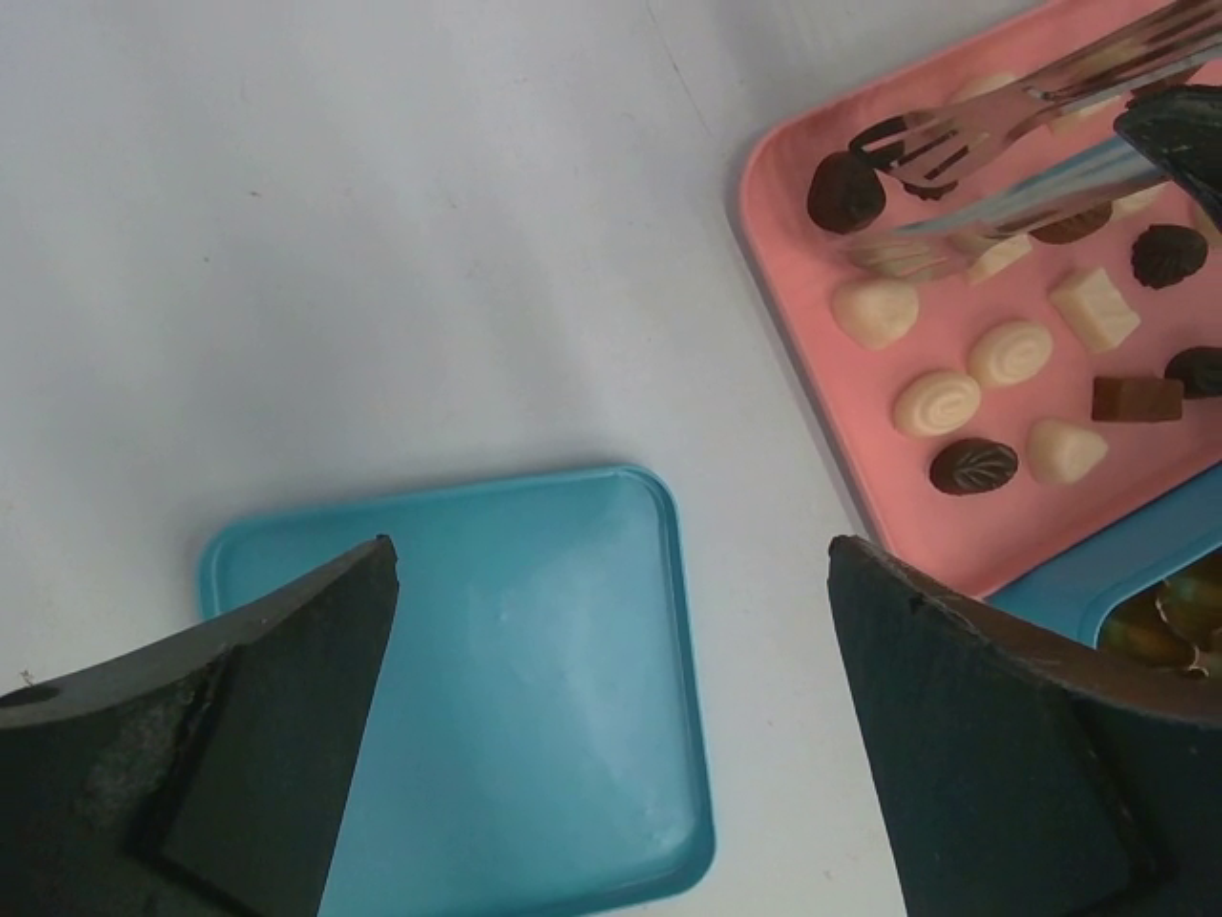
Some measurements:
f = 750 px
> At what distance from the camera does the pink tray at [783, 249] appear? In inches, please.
12.3 in.
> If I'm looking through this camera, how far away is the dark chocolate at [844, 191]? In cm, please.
30.7 cm.
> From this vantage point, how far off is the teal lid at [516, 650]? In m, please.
0.307 m.
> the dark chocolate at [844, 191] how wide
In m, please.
0.031 m.
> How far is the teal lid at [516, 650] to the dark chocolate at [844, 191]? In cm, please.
23.3 cm.
